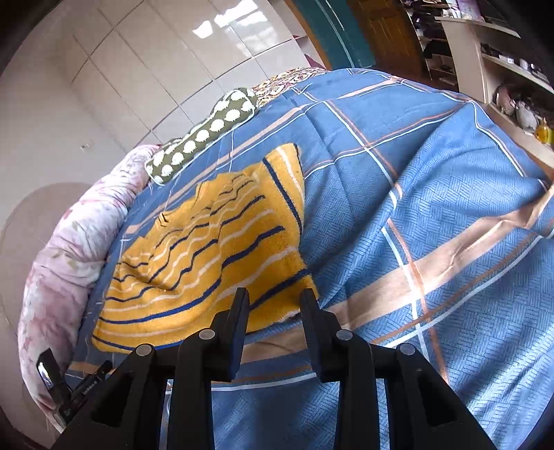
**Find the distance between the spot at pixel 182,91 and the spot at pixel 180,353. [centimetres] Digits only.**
221.3

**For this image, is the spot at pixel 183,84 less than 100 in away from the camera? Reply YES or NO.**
YES

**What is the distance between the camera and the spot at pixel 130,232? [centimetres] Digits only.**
52.3

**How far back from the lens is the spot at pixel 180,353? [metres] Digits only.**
0.064

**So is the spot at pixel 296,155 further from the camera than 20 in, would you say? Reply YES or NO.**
NO

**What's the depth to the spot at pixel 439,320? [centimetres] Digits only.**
9.2

